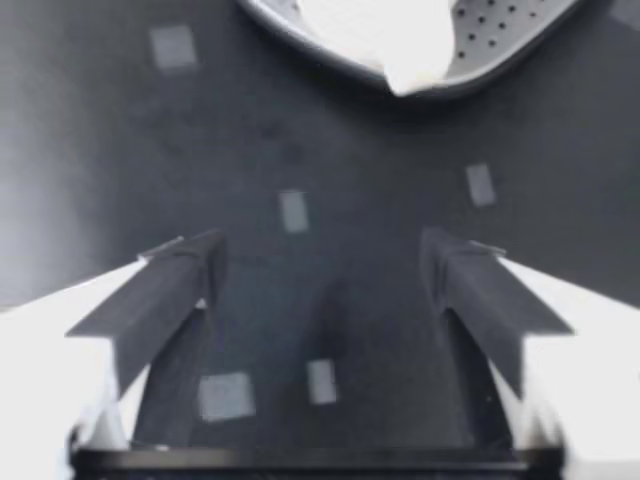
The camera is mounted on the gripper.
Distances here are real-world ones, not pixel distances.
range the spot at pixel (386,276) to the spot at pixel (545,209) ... 82 millimetres.
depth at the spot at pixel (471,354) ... 101 millimetres.
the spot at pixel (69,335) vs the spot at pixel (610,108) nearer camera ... The spot at pixel (69,335).
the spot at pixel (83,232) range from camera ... 309 millimetres.
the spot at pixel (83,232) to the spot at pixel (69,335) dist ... 254 millimetres.
